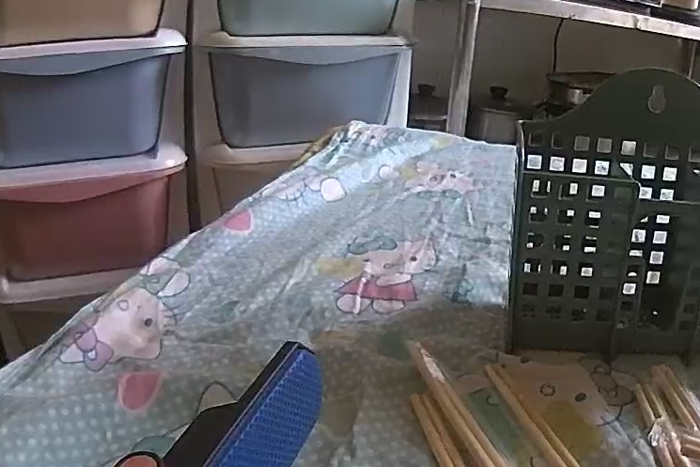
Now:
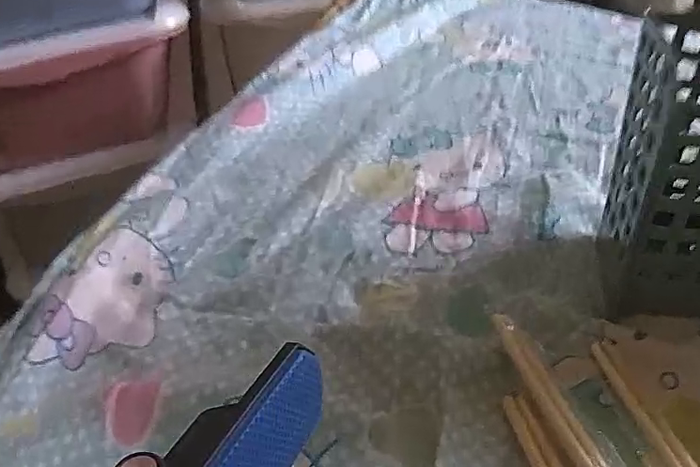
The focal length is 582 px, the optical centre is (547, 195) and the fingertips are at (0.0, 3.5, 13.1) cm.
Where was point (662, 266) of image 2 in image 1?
[539, 306]
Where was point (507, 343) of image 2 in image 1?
[419, 362]
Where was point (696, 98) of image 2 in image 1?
[567, 185]
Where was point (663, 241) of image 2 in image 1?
[536, 285]
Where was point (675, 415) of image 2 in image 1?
[548, 411]
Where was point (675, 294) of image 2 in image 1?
[555, 331]
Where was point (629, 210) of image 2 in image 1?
[513, 269]
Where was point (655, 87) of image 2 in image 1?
[530, 179]
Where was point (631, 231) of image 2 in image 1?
[512, 282]
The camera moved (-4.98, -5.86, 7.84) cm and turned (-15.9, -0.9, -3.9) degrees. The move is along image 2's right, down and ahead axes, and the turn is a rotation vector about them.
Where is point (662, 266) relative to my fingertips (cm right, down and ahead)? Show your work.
Same point in image 1: (539, 306)
Lens distortion: small
Without the rotation = (539, 306) rotated by (15.9, 0.9, 3.9) degrees = (546, 143)
Shift in y = 143 - 266 = -123 px
Pixels from centre = 143 - 195 = -52 px
Depth = (focal length * move down - pixels from centre * move ahead) / shift = (582 * (-5.86) - (-52) * 7.84) / (-123) = (-3410.52 - (-407.68)) / (-123) = -3002.84 / (-123) = 24.4 cm
Right of the camera = (x - centre x) * depth / focal length = (662 - 547) * 24.4 / 582 = 4.8 cm
Down from the camera = (y - centre y) * depth / focal length = (266 - 195) * 24.4 / 582 = 3.0 cm
From the fingertips = (right, down, depth) - fingertips = (4.8, 3.0, 24.4) - (0.0, 3.5, 13.1) = (4.8, -0.5, 11.3) cm
Would closing now pinch that exact spot? no
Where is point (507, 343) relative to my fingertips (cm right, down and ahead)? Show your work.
Same point in image 1: (419, 362)
Lens distortion: small
Without the rotation = (419, 362) rotated by (15.9, 0.9, 3.9) degrees = (428, 188)
Shift in y = 188 - 343 = -155 px
Pixels from centre = 188 - 195 = -7 px
Depth = (focal length * move down - pixels from centre * move ahead) / shift = (582 * (-5.86) - (-7) * 7.84) / (-155) = (-3410.52 - (-54.88)) / (-155) = -3355.64 / (-155) = 21.6 cm
Right of the camera ~ -1.5 cm
Down from the camera ~ 5.7 cm
From the fingertips = (right, down, depth) - fingertips = (-1.5, 5.7, 21.6) - (0.0, 3.5, 13.1) = (-1.5, 2.2, 8.5) cm
Would closing now pinch that exact spot? no
